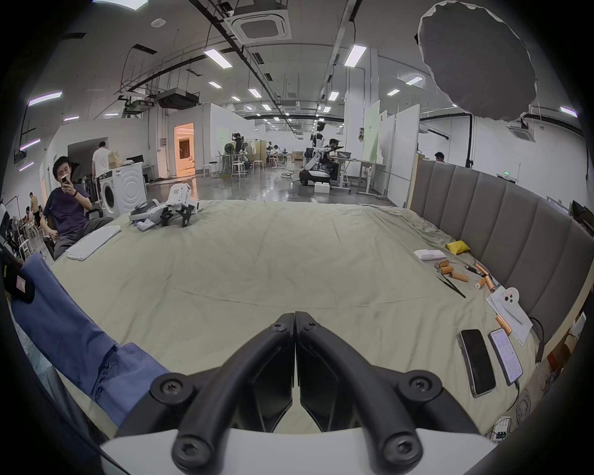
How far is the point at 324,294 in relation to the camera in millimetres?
375

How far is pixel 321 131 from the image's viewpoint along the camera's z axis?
3.544 metres

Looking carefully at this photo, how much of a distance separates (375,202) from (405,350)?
3213mm

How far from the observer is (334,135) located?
5793mm

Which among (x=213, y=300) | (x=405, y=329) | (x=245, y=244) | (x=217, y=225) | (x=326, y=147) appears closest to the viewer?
(x=405, y=329)

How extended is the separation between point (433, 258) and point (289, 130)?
6.994 m

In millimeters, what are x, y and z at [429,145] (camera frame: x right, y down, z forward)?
(5625, -3938, 5426)

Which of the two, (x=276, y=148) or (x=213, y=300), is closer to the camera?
(x=213, y=300)

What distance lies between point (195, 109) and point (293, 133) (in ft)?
13.293

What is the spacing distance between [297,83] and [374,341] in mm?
8021

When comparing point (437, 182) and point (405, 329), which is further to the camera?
point (437, 182)

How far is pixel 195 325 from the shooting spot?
10.65 inches

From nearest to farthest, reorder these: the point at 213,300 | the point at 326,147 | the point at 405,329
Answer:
the point at 405,329 → the point at 213,300 → the point at 326,147

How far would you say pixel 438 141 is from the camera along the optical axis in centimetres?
504.1

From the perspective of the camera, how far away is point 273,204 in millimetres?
958

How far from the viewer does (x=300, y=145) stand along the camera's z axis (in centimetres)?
606.1

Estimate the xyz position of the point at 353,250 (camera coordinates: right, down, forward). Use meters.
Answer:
(0.182, 0.039, 0.548)

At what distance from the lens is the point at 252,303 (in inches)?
13.42

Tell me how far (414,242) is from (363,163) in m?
3.727

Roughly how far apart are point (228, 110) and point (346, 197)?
20.260 ft

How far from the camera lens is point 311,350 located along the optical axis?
71 millimetres

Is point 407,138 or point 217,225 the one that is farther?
point 407,138

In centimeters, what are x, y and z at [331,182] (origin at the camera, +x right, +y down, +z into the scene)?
(82.3, -133.3, 401.3)
